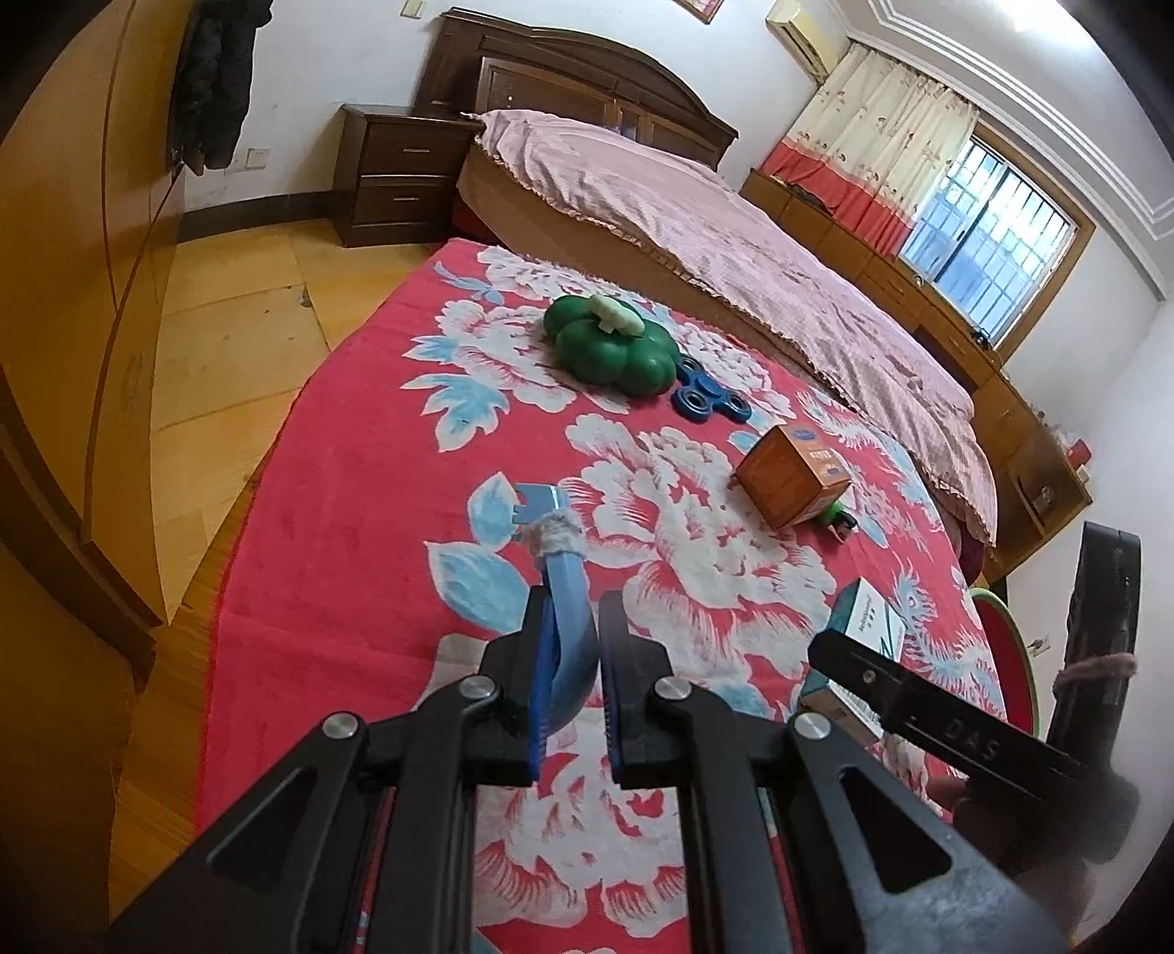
Question: Which of the blue fidget spinner and the green pumpkin toy is at the front, depth-wise? Use a full sentence.
Answer: Between the green pumpkin toy and the blue fidget spinner, the nearer to the camera turns out to be the green pumpkin toy.

Question: What is the length of the green pumpkin toy at its widest or tallest, whichever is longer? Use a full sentence.
Answer: At its longest, the green pumpkin toy measures roughly 8.8 centimetres.

Question: What distance separates the orange box from the camera? Use a full sentence.
Answer: The range from the camera to the orange box is 23.4 centimetres.

